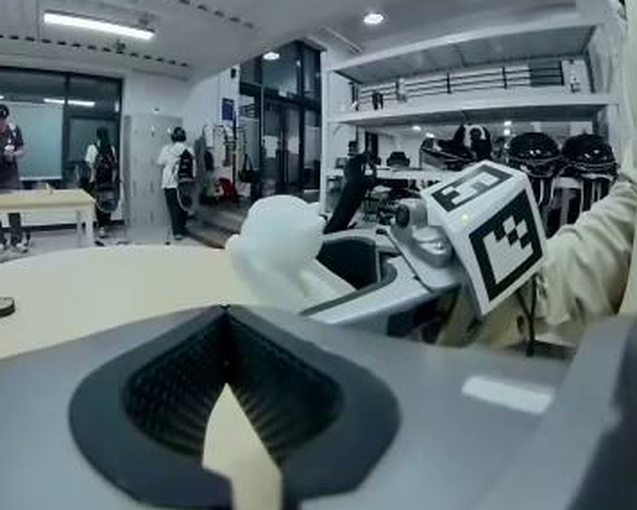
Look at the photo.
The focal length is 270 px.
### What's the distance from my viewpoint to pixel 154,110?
360 cm

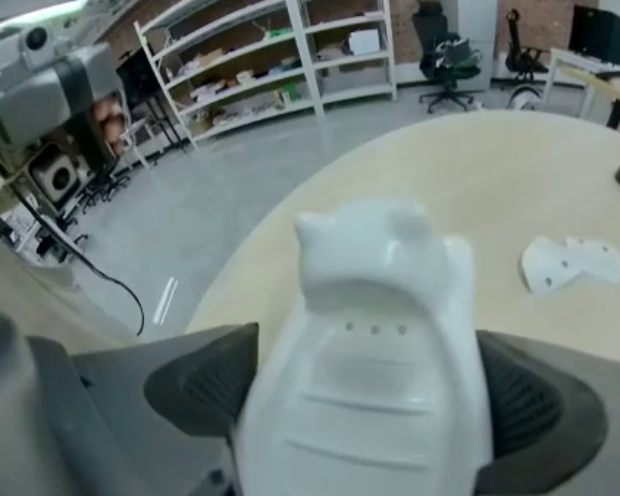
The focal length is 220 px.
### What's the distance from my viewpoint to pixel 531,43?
142 cm

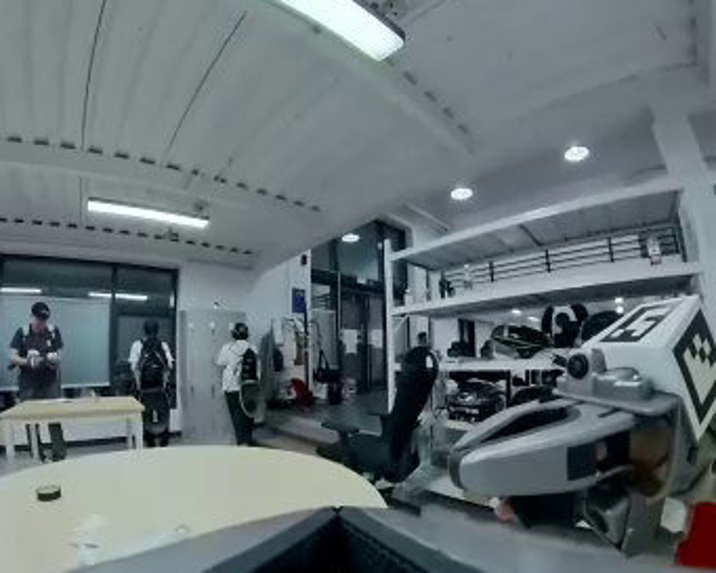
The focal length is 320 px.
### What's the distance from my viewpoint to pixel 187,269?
476 cm

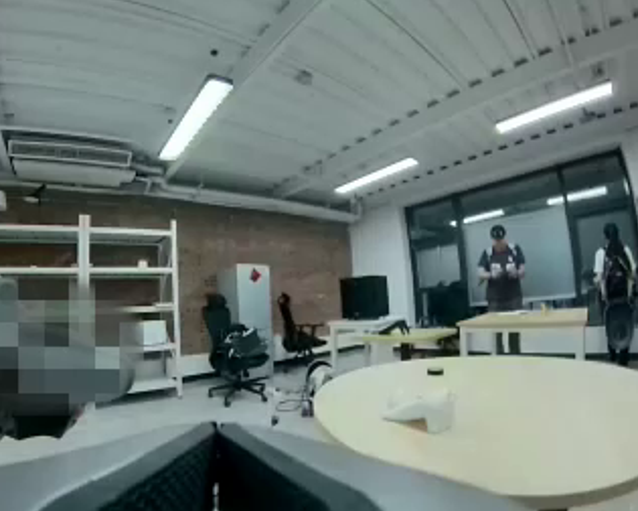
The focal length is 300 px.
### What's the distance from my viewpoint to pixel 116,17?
147 cm

